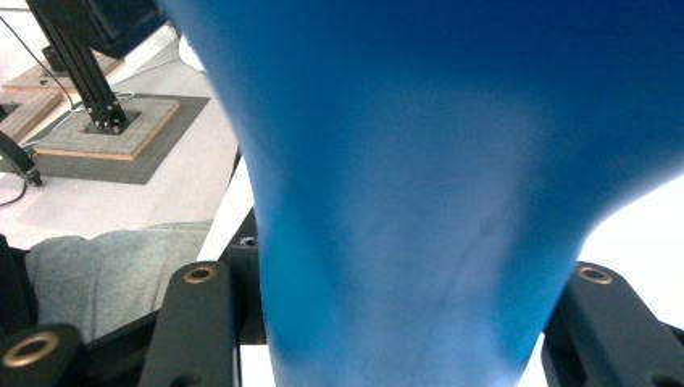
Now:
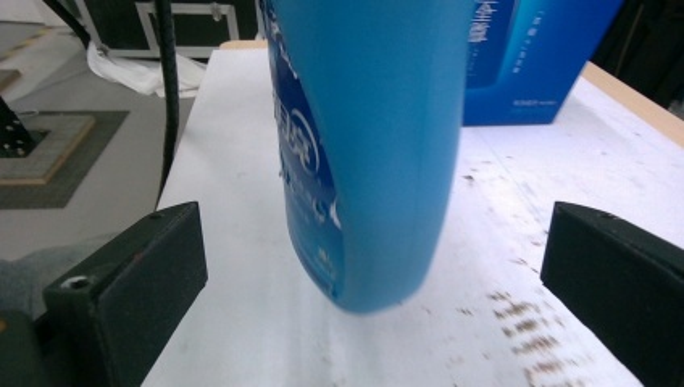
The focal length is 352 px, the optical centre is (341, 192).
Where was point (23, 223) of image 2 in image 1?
[111, 195]
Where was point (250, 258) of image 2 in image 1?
hidden
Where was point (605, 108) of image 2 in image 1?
out of view
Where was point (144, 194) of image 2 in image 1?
[215, 178]
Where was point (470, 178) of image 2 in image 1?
hidden
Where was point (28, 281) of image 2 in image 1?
[96, 263]
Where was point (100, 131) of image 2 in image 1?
[183, 115]
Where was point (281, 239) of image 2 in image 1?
hidden
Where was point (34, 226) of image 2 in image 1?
[120, 199]
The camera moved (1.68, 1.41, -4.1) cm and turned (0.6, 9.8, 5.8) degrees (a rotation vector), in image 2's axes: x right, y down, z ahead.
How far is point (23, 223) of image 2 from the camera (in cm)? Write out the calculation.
In image 1: (111, 195)
Lens distortion: small
Corrected for the turn = (111, 195) rotated by (-0.6, -9.8, -5.8) degrees = (15, 229)
Disparity in x = 15 - 23 = -8 px, too small to triangulate
Estimated depth ≈ 107.9 cm
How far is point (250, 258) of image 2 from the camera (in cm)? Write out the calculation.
In image 1: hidden, so can't triangulate
Estimated depth ≈ 23.8 cm
